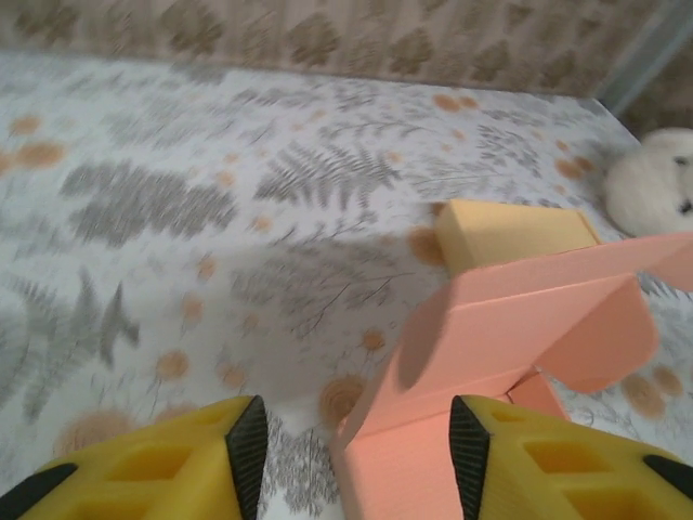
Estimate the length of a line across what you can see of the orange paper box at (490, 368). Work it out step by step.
Physical size ≈ 20.7 cm
Opposite edges: (341, 492), (650, 237)
Apparent size = √((650 − 341)² + (492 − 237)²) = 401 px
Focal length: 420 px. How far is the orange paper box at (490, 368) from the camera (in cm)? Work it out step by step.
Distance = focal length × physical size / apparent size = 420 × 20.7 / 401 = 21.7 cm
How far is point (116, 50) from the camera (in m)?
0.455
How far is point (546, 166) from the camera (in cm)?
53.9
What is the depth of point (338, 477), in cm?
25.2
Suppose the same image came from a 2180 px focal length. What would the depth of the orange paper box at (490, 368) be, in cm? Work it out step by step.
Distance = focal length × physical size / apparent size = 2180 × 20.7 / 401 = 112.5 cm
